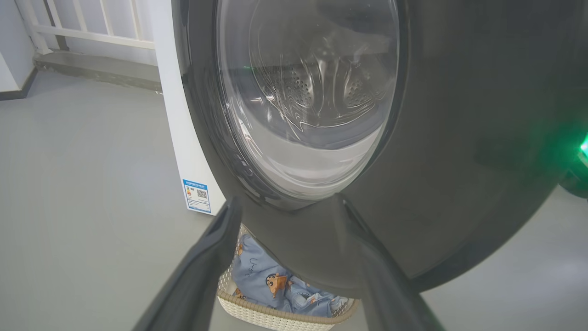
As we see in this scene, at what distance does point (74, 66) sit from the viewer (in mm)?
1185

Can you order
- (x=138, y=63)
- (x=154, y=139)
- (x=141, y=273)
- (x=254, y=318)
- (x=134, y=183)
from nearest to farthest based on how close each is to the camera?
(x=254, y=318) → (x=141, y=273) → (x=134, y=183) → (x=154, y=139) → (x=138, y=63)

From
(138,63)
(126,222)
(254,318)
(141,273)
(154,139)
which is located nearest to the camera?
(254,318)

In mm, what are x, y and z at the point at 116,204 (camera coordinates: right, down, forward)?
(-495, 122, 623)

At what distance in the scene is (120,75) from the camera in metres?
1.15

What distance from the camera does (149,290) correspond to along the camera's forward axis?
0.46 m

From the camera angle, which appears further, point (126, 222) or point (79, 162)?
point (79, 162)

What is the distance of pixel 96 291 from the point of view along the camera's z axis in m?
0.44

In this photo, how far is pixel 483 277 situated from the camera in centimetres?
61.0

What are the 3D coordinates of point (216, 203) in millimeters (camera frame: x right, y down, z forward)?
(-198, 109, 583)

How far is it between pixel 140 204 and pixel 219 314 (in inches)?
15.27

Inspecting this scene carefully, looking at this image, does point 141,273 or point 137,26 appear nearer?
point 141,273

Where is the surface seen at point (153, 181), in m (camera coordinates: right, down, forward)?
(-0.444, 0.064, 0.714)

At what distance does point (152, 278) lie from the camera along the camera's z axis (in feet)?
1.59

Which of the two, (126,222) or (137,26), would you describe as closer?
(126,222)

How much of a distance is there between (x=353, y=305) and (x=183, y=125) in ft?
1.54

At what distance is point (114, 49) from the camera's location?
1.19 meters

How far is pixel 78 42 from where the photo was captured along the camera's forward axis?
1.24m

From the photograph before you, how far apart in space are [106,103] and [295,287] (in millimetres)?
1252

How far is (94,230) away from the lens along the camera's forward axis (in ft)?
1.80

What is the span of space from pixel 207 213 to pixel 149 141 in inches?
19.02

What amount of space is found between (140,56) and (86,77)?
0.35 meters

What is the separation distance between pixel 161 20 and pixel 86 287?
1.773 ft
